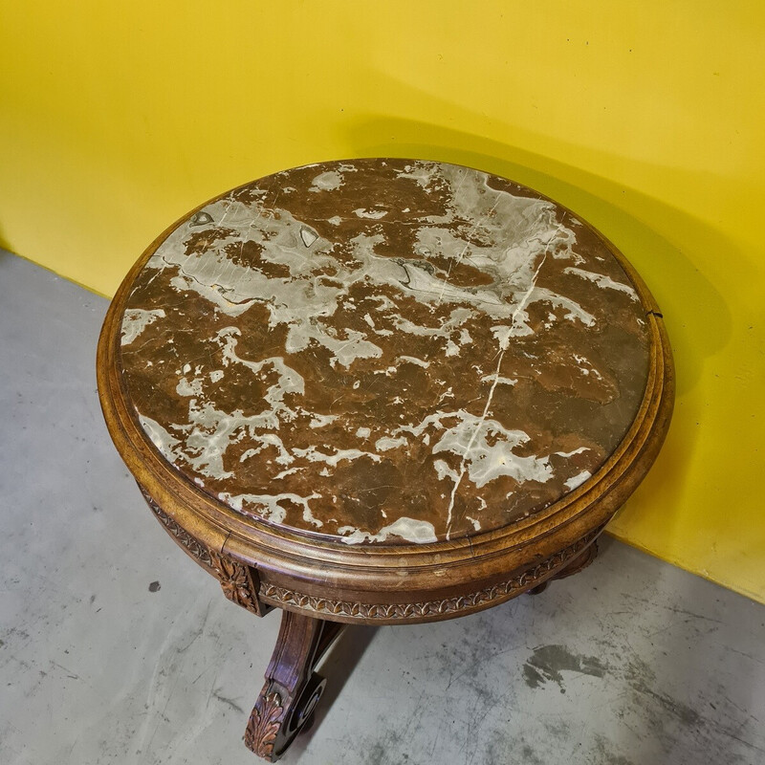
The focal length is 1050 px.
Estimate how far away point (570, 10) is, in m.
1.404
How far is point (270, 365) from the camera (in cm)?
126.9
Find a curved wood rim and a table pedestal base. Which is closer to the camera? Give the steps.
Curved wood rim: at (388, 562), depth ≈ 110.7 cm
Table pedestal base: at (302, 679), depth ≈ 148.7 cm
Comparison: 110.7 < 148.7
Closer to the camera: curved wood rim
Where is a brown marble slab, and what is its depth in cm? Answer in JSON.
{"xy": [385, 351], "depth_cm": 129.3}
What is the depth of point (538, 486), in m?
1.163
